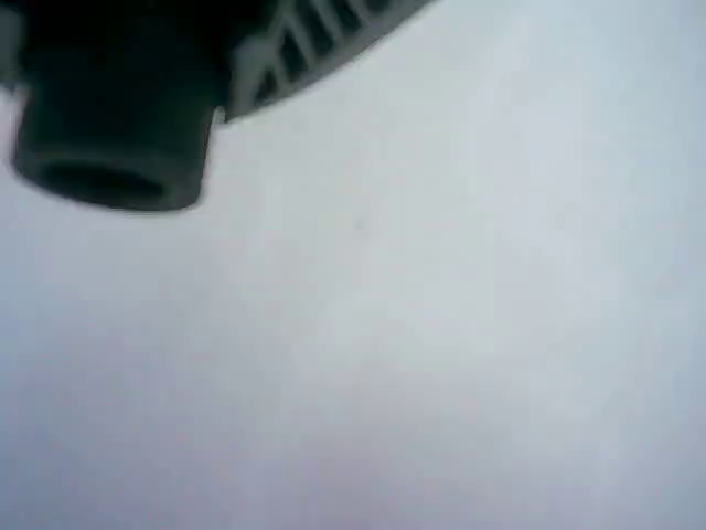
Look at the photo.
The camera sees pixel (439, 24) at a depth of 0.171 m.
